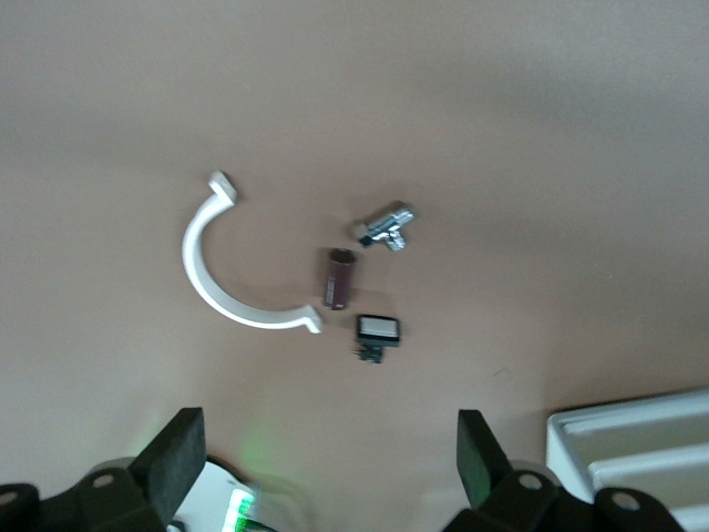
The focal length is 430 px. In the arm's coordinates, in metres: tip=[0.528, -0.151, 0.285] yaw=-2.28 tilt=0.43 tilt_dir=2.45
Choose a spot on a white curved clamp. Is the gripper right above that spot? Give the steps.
White curved clamp: pixel (205, 278)
Spot straight below the gripper: (342, 187)
Offset right in the picture ≈ -0.150 m
Offset up in the picture ≈ -0.095 m
Picture right, in the arm's axes = (cos(yaw), sin(yaw)) = (cos(-2.28), sin(-2.28)) = (-0.651, -0.759)
Picture up, in the arm's axes = (-sin(yaw), cos(yaw)) = (0.759, -0.651)
Move = offset right · picture right + offset up · picture up = -0.150 · (-0.651, -0.759) + (-0.095) · (0.759, -0.651) = (0.026, 0.176) m
Goal = tip + move = (0.528, -0.151) + (0.026, 0.176) = (0.554, 0.025) m
Distance to move = √(0.026² + 0.176²) = 0.178 m
Lined up (within 0.02 m)? 0.178 ≥ 0.02, so no
